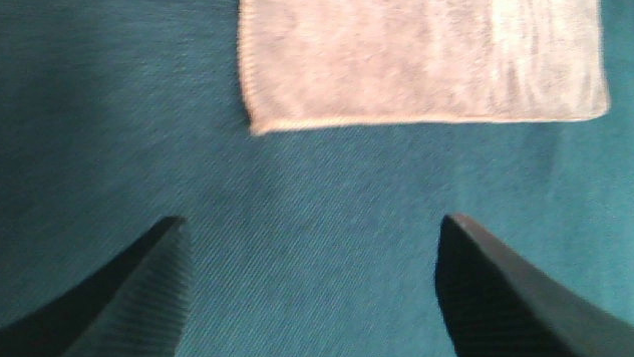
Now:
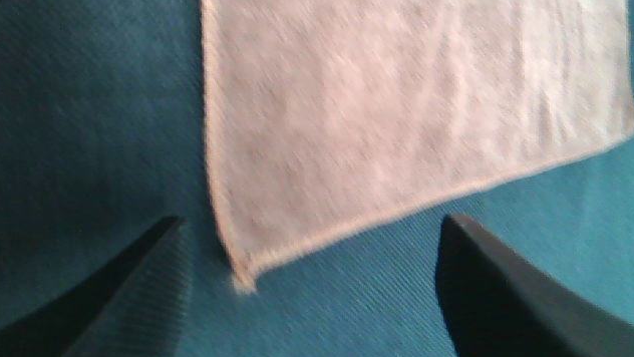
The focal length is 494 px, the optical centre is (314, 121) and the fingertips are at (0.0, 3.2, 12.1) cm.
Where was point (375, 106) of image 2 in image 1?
[365, 38]
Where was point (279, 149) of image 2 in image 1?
[291, 52]
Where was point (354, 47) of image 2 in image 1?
out of view
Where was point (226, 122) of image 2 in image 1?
[254, 24]
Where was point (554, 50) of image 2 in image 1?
[523, 28]
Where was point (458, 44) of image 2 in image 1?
[435, 7]
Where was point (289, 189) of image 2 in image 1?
[297, 81]
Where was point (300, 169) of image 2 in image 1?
[306, 69]
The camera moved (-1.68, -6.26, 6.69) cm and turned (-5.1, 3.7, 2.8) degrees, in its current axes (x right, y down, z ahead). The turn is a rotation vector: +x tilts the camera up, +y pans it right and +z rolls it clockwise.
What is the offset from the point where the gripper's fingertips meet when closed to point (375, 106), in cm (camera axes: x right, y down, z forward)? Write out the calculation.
Match in image 1: (365, 38)
Lens distortion: small
Corrected for the turn = (365, 38) rotated by (5.1, -3.7, -2.8) degrees = (328, -9)
Disparity in y = -9 - 106 = -115 px
Pixels from centre = -9 - 121 = -130 px
Depth = (focal length × move down - pixels from centre × move ahead) / disparity = (494 × (-6.26) - (-130) × 6.69) / (-115) = (-3092.44 - (-869.7)) / (-115) = -2222.74 / (-115) = 19.3 cm
Right of the camera = (x - centre x) × depth / focal length = (375 - 314) × 19.3 / 494 = 2.4 cm
Down from the camera = (y - centre y) × depth / focal length = (106 - 121) × 19.3 / 494 = -0.6 cm
Offset = (right, down, depth) - fingertips = (2.4, -0.6, 19.3) - (0.0, 3.2, 12.1) = (2.4, -3.8, 7.2) cm
Is that point where the fingertips would close? no
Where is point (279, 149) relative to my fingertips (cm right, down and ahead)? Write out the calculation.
Match in image 1: (291, 52)
Lens distortion: small
Corrected for the turn = (291, 52) rotated by (5.1, -3.7, -2.8) degrees = (254, 8)
Disparity in y = 8 - 149 = -141 px
Pixels from centre = 8 - 121 = -113 px
Depth = (focal length × move down - pixels from centre × move ahead) / disparity = (494 × (-6.26) - (-113) × 6.69) / (-141) = (-3092.44 - (-755.97)) / (-141) = -2336.47 / (-141) = 16.6 cm
Right of the camera = (x - centre x) × depth / focal length = (279 - 314) × 16.6 / 494 = -1.2 cm
Down from the camera = (y - centre y) × depth / focal length = (149 - 121) × 16.6 / 494 = 0.9 cm
Offset = (right, down, depth) - fingertips = (-1.2, 0.9, 16.6) - (0.0, 3.2, 12.1) = (-1.2, -2.3, 4.5) cm
Is that point where the fingertips would close? no
